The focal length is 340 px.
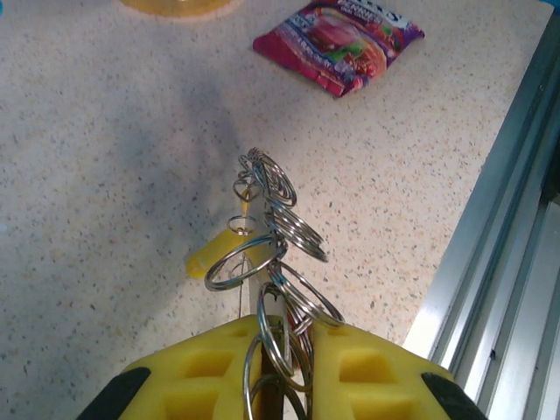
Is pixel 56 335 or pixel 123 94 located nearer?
pixel 56 335

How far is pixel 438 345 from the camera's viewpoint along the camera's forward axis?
0.778ft

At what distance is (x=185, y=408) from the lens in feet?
0.20

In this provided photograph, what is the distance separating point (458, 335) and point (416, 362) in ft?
0.69

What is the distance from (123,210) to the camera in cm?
26.1

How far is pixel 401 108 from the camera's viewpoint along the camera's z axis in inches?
13.58

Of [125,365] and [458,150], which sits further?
[458,150]

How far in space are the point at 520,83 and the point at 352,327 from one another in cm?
43.4

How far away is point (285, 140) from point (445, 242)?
16.1 centimetres

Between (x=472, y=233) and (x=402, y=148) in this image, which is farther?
(x=402, y=148)

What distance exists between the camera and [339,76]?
0.33 metres

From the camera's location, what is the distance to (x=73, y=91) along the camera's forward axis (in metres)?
0.31

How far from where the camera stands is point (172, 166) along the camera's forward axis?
0.28m

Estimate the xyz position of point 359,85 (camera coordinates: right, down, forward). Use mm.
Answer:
(77, -121, 330)

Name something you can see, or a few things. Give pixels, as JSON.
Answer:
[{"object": "keyring", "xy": [278, 229]}, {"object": "yellow tag", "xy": [212, 255]}]

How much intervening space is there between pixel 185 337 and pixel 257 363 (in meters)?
0.17

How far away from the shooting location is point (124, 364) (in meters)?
0.21

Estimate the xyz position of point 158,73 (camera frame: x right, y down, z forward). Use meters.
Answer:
(-0.120, -0.135, 0.335)
